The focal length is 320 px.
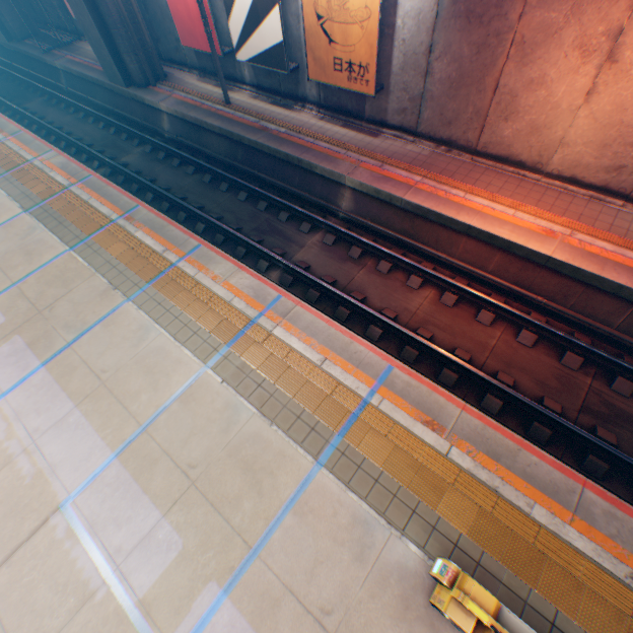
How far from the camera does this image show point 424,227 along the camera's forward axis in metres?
9.49

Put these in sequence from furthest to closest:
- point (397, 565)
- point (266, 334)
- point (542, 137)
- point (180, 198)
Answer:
point (180, 198), point (542, 137), point (266, 334), point (397, 565)

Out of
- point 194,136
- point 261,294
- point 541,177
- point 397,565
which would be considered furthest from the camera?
point 194,136

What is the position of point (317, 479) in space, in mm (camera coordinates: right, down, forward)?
(7, 2743, 5473)

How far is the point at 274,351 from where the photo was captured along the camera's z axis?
688 cm

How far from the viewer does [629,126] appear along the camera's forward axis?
7.36 metres

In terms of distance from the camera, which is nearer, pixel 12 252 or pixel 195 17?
pixel 12 252

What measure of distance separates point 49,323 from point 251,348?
16.7 feet

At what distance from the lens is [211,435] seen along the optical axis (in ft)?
19.7

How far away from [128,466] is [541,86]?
12270 mm

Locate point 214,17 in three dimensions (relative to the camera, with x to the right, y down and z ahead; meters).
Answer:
(-3.97, -11.62, 12.60)

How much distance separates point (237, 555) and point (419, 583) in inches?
106

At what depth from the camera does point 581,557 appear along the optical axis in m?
4.65

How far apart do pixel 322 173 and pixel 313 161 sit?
0.48 meters

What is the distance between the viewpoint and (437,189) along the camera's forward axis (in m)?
9.44

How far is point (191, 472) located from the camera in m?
5.69

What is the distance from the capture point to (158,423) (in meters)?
6.22

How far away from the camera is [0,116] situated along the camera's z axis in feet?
48.2

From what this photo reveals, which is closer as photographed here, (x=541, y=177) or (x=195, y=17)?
(x=541, y=177)

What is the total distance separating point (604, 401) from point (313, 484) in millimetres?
6509

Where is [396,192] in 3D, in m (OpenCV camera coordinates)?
(2.33, -3.64, 9.51)

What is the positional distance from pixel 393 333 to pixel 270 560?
17.8ft
